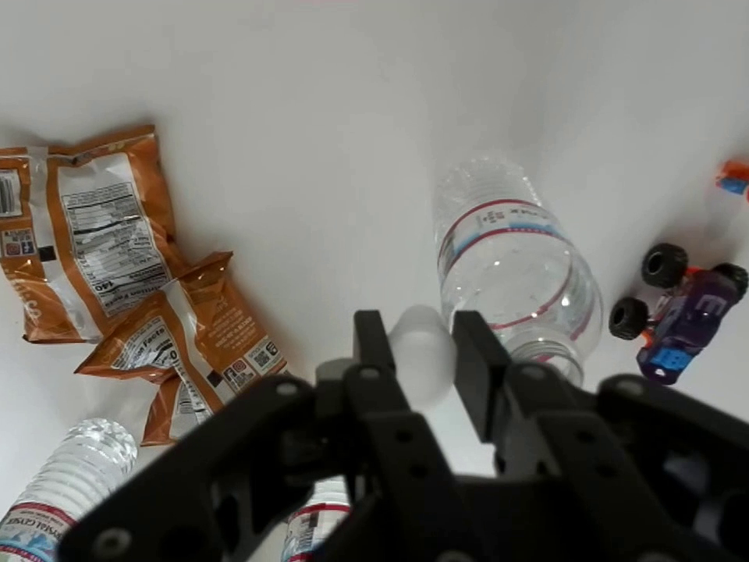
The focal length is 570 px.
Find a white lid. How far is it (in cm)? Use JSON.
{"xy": [422, 358], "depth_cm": 16.7}
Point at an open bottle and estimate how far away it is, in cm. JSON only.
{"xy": [500, 250], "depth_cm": 22.4}
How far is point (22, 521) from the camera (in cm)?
38.6
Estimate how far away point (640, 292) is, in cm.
37.2
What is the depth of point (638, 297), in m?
0.373
